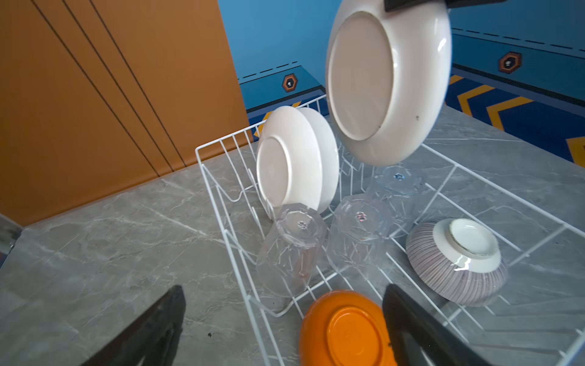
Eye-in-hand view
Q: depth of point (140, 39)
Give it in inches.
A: 15.2
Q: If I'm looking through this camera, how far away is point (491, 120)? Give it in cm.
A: 56.3
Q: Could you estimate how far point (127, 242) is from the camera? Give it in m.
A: 0.407
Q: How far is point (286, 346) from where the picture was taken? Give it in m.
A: 0.268
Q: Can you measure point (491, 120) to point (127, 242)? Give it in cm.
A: 93.3
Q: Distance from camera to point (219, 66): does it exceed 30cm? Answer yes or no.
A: yes
